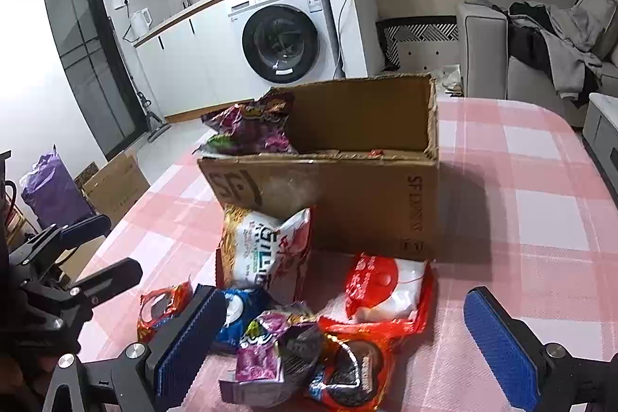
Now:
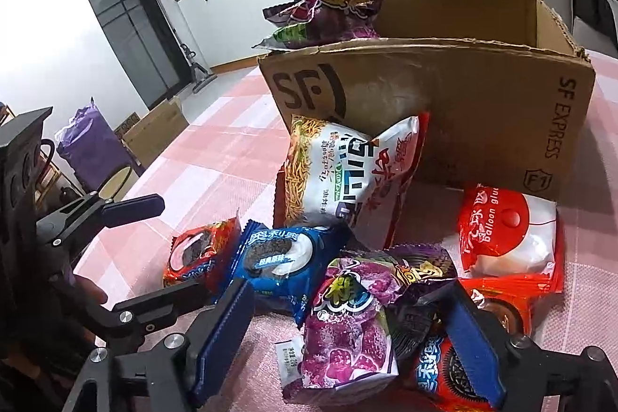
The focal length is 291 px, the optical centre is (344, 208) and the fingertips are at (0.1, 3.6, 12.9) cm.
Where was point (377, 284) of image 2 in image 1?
[272, 325]
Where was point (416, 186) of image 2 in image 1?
[319, 255]
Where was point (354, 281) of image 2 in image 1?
[259, 323]
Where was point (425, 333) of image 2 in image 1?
[314, 361]
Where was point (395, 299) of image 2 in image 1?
[281, 334]
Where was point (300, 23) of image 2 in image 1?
[226, 134]
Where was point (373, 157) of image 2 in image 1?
[277, 242]
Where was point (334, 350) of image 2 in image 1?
[252, 368]
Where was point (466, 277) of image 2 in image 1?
[348, 323]
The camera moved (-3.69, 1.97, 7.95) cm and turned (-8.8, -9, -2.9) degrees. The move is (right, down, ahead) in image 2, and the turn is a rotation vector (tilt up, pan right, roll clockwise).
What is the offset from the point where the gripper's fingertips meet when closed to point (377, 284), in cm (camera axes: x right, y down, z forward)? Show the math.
Match in image 1: (272, 325)
Lens distortion: too large to triangulate
Depth: about 11.8 cm
Right of the camera = (x - centre x) * depth / focal length = (377 - 344) * 11.8 / 291 = 1.3 cm
Down from the camera = (y - centre y) * depth / focal length = (284 - 208) * 11.8 / 291 = 3.1 cm
Offset = (right, down, depth) - fingertips = (1.3, 3.1, 11.8) - (0.1, 3.6, 12.9) = (1.2, -0.5, -1.1) cm
Would closing now pinch that exact spot? yes
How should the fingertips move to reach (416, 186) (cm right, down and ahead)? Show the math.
Match in image 1: (319, 255)
Lens distortion: small
Corrected for the turn = (319, 255) rotated by (8.8, 9, 2.9) degrees = (364, 210)
Shift in x = 364 - 416 = -52 px
Pixels from centre = 364 - 344 = 20 px
Depth = (focal length * move right - pixels from centre * move ahead) / shift = (291 * (-3.69) - 20 * 7.95) / (-52) = (-1073.79 - 159) / (-52) = -1232.79 / (-52) = 23.7 cm
Right of the camera = (x - centre x) * depth / focal length = (416 - 344) * 23.7 / 291 = 5.9 cm
Down from the camera = (y - centre y) * depth / focal length = (186 - 208) * 23.7 / 291 = -1.8 cm
Offset = (right, down, depth) - fingertips = (5.9, -1.8, 23.7) - (0.1, 3.6, 12.9) = (5.8, -5.4, 10.8) cm
Would closing now pinch that exact spot? no
